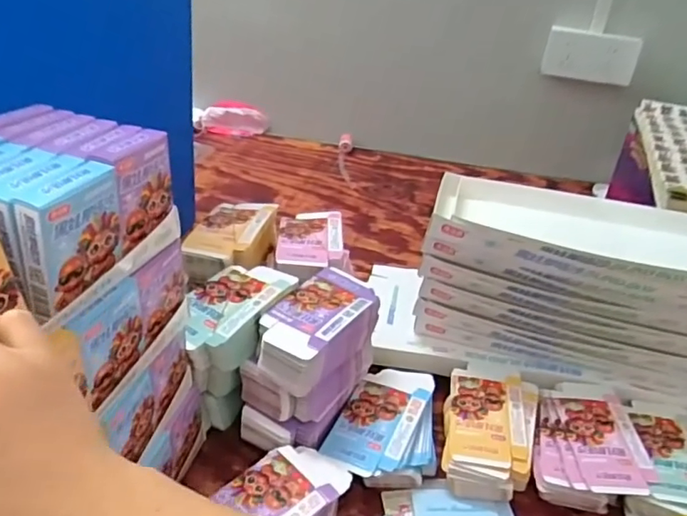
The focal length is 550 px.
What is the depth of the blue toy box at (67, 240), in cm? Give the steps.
Edge pixels: (110, 165), (40, 320)
Real size ≈ 11.1 cm
Size in pixels = sqrt((110 - 40)^2 + (320 - 165)^2) = 170 px
Distance = focal length * real size / size in pixels = 550 * 11.1 / 170 = 35.9 cm
